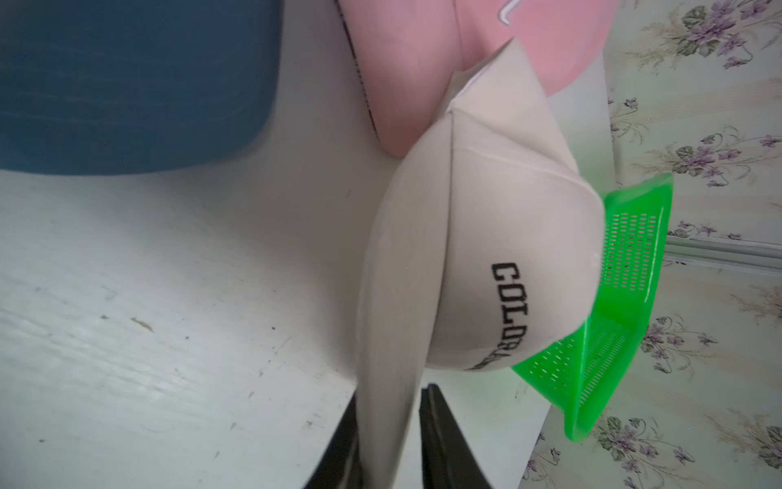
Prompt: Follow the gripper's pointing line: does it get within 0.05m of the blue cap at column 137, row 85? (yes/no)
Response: No.

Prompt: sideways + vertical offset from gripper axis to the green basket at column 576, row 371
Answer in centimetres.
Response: Right 17.8cm / down 13.7cm.

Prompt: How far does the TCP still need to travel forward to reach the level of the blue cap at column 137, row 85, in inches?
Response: 1.7in.

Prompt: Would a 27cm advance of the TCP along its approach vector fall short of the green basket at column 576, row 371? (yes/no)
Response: No.

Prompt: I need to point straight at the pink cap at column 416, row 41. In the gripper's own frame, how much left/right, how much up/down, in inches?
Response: Right 0.4in / up 4.5in.

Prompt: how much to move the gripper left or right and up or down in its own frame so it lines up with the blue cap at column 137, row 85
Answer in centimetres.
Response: Left 8.9cm / up 9.1cm.

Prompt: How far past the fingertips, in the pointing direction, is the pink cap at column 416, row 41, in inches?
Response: 4.9in.

